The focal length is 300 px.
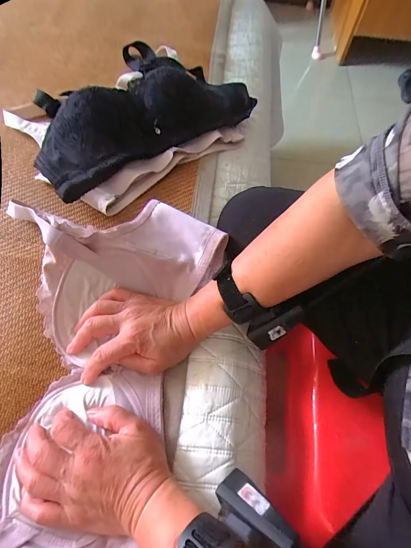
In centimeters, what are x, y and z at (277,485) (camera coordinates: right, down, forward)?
(9.7, 28.4, 40.3)

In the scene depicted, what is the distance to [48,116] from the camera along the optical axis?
0.458 m

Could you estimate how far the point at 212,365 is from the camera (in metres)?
0.337

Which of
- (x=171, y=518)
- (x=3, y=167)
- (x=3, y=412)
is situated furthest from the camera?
(x=3, y=167)

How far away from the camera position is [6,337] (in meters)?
0.317

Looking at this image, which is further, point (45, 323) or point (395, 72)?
point (395, 72)

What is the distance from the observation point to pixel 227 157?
0.486 meters

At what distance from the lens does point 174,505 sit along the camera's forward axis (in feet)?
0.790

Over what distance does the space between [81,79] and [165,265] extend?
1.319 feet

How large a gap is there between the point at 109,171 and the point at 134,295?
0.561ft

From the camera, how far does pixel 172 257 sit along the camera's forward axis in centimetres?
36.2

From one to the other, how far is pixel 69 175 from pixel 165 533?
381 millimetres

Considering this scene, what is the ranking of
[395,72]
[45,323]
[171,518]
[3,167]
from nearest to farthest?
[171,518], [45,323], [3,167], [395,72]

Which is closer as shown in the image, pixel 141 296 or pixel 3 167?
pixel 141 296

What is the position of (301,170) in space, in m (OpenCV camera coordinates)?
(0.384, -0.414, 1.198)

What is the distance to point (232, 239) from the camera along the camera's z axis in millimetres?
370

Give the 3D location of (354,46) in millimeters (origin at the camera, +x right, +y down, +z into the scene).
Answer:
(754, -1148, 1512)

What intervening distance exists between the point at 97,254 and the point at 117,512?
243 millimetres

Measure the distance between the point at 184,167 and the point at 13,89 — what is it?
1.075 ft

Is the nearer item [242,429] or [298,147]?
[242,429]

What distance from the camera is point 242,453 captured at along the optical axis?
310 mm

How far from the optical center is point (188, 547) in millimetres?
208

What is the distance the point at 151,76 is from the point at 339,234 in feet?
1.218
